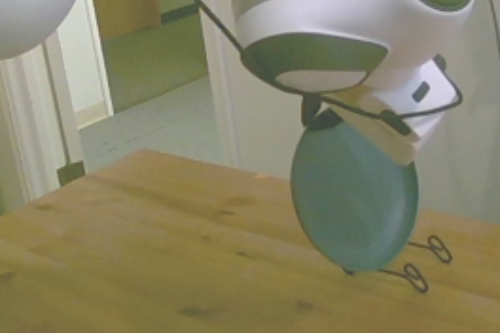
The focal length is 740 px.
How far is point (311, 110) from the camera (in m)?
0.80
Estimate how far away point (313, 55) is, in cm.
53.0
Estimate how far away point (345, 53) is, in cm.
53.6
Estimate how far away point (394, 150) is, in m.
0.72
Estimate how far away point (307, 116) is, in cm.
81.3
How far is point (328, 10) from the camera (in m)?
0.53
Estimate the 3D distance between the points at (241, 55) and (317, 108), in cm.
25.0
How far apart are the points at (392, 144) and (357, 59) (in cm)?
19.9
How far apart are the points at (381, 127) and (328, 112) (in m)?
0.08
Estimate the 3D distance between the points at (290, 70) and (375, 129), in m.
0.21
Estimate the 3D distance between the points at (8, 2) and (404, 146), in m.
0.41
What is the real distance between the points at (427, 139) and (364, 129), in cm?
7.1
